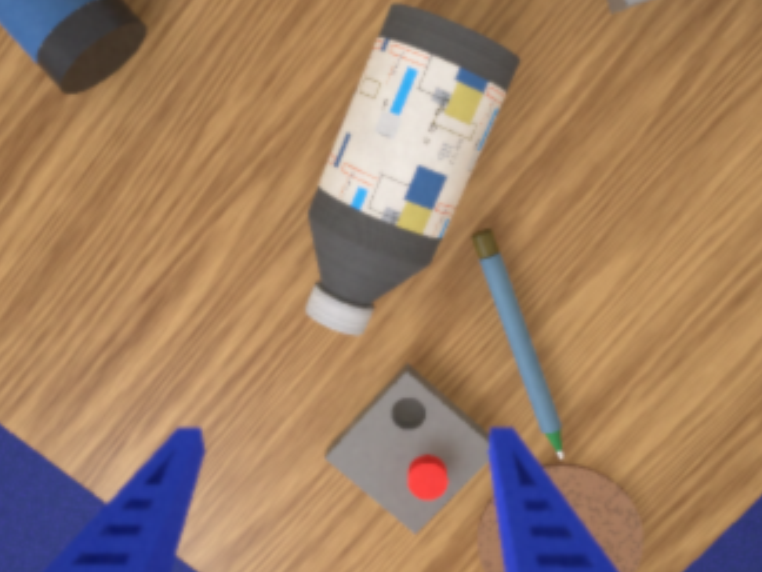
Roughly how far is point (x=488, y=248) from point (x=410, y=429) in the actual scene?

101 mm

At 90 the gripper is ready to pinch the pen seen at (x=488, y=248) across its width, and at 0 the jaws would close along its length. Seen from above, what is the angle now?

69 deg

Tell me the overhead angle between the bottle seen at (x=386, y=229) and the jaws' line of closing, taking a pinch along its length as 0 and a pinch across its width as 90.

67 deg

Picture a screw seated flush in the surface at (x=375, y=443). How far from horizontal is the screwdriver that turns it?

90 deg

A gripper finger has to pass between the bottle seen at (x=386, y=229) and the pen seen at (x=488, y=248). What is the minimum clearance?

21 mm

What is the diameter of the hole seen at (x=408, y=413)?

18 mm

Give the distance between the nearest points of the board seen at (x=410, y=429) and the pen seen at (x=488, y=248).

24 mm

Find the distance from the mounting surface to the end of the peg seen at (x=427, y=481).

10 mm

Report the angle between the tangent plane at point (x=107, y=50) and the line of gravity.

0 deg

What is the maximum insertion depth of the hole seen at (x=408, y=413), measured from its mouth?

11 mm

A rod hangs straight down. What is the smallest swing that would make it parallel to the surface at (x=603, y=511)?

90 deg

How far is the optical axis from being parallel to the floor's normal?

13 deg

